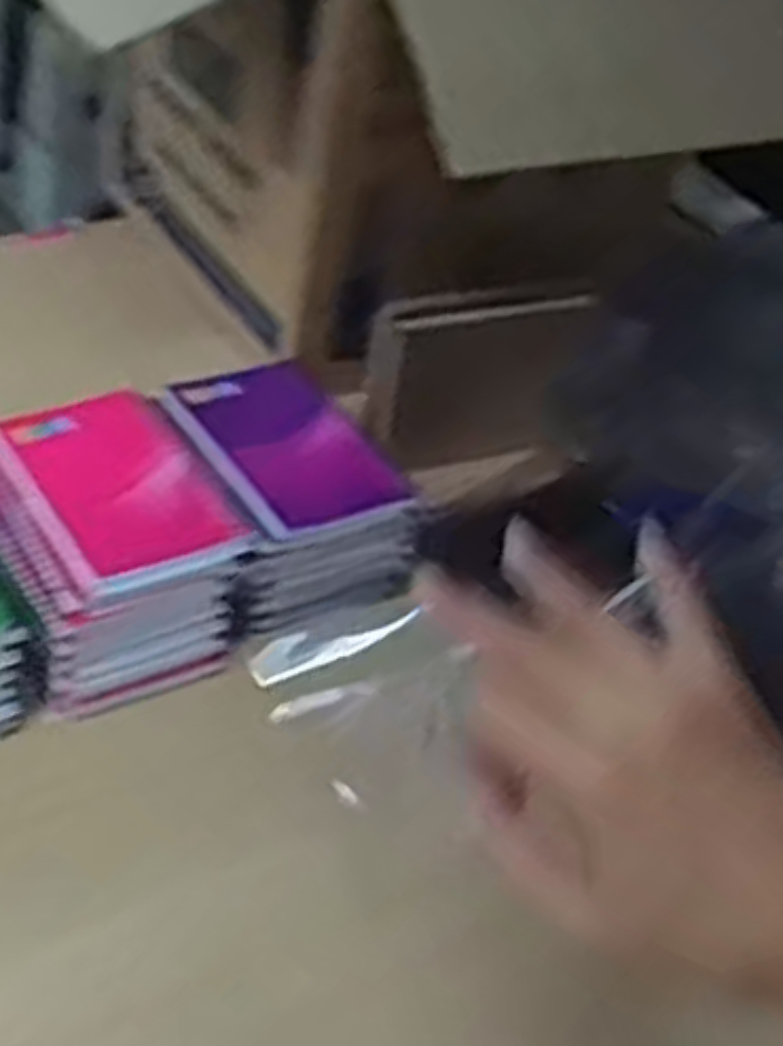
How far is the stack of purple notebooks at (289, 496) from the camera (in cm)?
70.6
